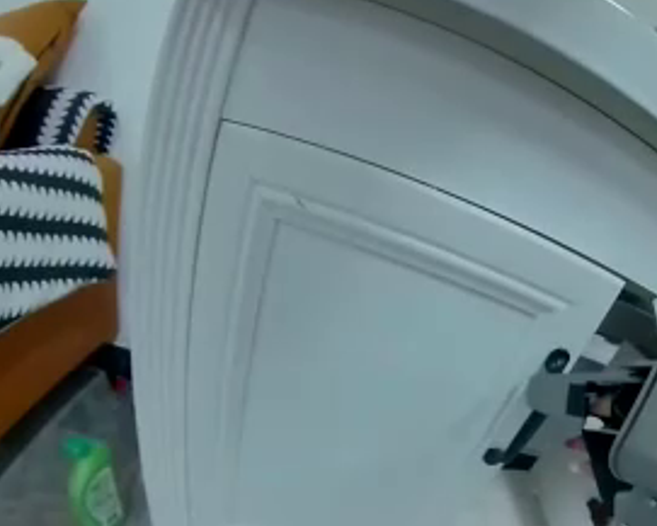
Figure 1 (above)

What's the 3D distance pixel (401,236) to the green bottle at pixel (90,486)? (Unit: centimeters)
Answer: Approximately 57.9cm
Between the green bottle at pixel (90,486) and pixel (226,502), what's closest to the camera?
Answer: Pixel (226,502)
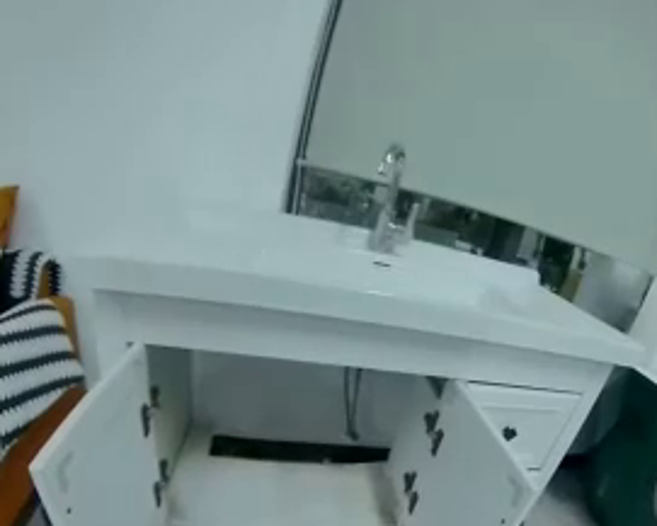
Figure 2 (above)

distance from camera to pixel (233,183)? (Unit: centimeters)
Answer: Approximately 97.9cm
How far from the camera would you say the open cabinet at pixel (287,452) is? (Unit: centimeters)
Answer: Approximately 113.1cm
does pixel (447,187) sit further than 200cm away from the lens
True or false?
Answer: False
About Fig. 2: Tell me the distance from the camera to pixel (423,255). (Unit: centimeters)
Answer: Approximately 97.0cm
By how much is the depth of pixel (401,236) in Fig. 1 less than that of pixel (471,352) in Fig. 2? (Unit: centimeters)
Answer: 34.7cm
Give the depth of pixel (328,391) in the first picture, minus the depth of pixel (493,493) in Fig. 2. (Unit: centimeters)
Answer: -12.1cm
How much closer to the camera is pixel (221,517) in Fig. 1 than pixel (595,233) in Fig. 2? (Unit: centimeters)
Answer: 85.7cm
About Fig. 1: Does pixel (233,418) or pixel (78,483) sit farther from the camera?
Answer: Pixel (78,483)
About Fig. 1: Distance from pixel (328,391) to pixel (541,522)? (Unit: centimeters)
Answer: Approximately 53.0cm
